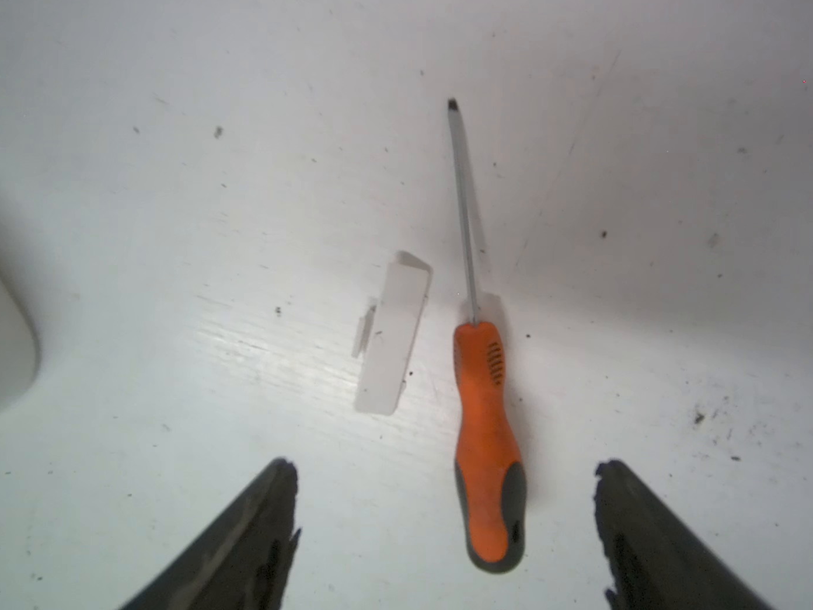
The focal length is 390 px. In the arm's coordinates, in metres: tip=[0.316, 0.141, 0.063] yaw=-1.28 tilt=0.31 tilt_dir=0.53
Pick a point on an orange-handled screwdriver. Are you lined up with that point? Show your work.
Orange-handled screwdriver: pixel (488, 438)
Spot straight below the gripper: (451, 386)
Error right in the image ≈ 0.012 m
Error up in the image ≈ -0.014 m
Image right, in the arm's axes = (cos(yaw), sin(yaw)) = (cos(-1.28), sin(-1.28)) = (0.287, -0.958)
Image up, in the arm's axes = (-sin(yaw), cos(yaw)) = (0.958, 0.287)
Move = error right × image right + error up × image up = 0.012 × (0.287, -0.958) + (-0.014) × (0.958, 0.287) = (-0.010, -0.016) m
New position = tip + move = (0.316, 0.141) + (-0.010, -0.016) = (0.306, 0.125) m
Length of the move = √((-0.010)² + (-0.016)²) = 0.019 m
Lined up (within 0.02 m)? 0.019 < 0.02, so yes
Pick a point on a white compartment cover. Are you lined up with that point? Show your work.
White compartment cover: pixel (394, 334)
Spot straight below the gripper: (451, 386)
Error right in the image ≈ -0.023 m
Error up in the image ≈ 0.012 m
Image right, in the arm's axes = (cos(yaw), sin(yaw)) = (cos(-1.28), sin(-1.28)) = (0.287, -0.958)
Image up, in the arm's axes = (-sin(yaw), cos(yaw)) = (0.958, 0.287)
Move = error right × image right + error up × image up = -0.023 × (0.287, -0.958) + 0.012 × (0.958, 0.287) = (0.005, 0.025) m
New position = tip + move = (0.316, 0.141) + (0.005, 0.025) = (0.321, 0.166) m
Length of the move = √(0.005² + 0.025²) = 0.025 m
Lined up (within 0.02 m)? 0.025 ≥ 0.02, so no
